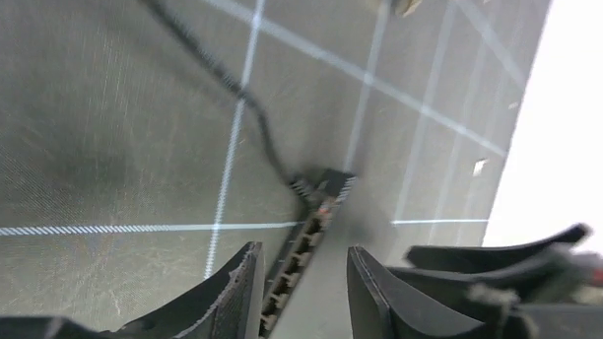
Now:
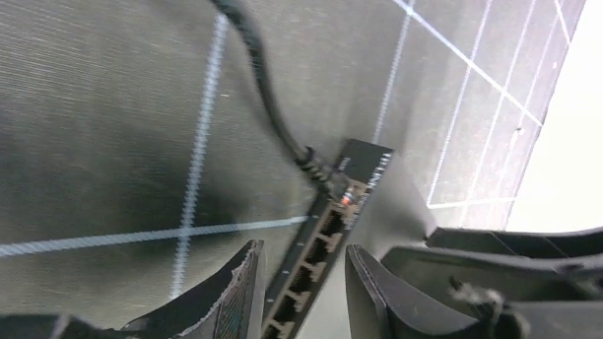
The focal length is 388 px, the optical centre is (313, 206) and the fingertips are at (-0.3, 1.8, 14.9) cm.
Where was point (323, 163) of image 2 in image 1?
[306, 184]
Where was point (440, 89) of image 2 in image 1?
[399, 130]
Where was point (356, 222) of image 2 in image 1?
[330, 225]
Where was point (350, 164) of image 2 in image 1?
[327, 185]
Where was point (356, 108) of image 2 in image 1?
[330, 147]
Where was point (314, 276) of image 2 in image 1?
[301, 262]
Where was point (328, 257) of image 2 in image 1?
[310, 249]
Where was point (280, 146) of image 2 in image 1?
[277, 172]
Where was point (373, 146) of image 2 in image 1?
[344, 173]
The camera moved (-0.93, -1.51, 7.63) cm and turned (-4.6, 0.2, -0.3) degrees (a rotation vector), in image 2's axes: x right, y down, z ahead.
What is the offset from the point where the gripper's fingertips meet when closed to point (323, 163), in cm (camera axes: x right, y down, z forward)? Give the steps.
Match in image 1: (306, 184)
Lens distortion: small
Corrected for the turn = (306, 184) rotated by (4.6, -0.2, 0.3) degrees = (305, 152)
Shift in x = 305 - 323 = -18 px
Pixels from centre = 305 - 313 = -8 px
Depth = (focal length · move right - pixels from centre · move ahead) / shift = (388 · (-0.93) - (-8) · 7.63) / (-18) = (-360.84 - (-61.04)) / (-18) = -299.8 / (-18) = 16.7 cm
Right of the camera = (x - centre x) · depth / focal length = (323 - 313) · 16.7 / 388 = 0.4 cm
Down from the camera = (y - centre y) · depth / focal length = (163 - 206) · 16.7 / 388 = -1.9 cm
From the fingertips = (right, down, depth) - fingertips = (0.4, -1.9, 16.7) - (-0.3, 1.8, 14.9) = (0.7, -3.7, 1.8) cm
Would closing now pinch that exact spot? no
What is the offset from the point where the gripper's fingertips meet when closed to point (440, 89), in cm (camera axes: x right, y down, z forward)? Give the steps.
Match in image 1: (399, 130)
Lens distortion: small
Corrected for the turn = (399, 130) rotated by (4.6, -0.2, 0.3) degrees = (400, 98)
Shift in x = 400 - 440 = -40 px
Pixels from centre = 400 - 313 = 87 px
Depth = (focal length · move right - pixels from centre · move ahead) / shift = (388 · (-0.93) - 87 · 7.63) / (-40) = (-360.84 - 663.81) / (-40) = -1024.65 / (-40) = 25.6 cm
Right of the camera = (x - centre x) · depth / focal length = (440 - 313) · 25.6 / 388 = 8.4 cm
Down from the camera = (y - centre y) · depth / focal length = (89 - 206) · 25.6 / 388 = -7.7 cm
From the fingertips = (right, down, depth) - fingertips = (8.4, -7.7, 25.6) - (-0.3, 1.8, 14.9) = (8.7, -9.5, 10.7) cm
Would closing now pinch that exact spot? no
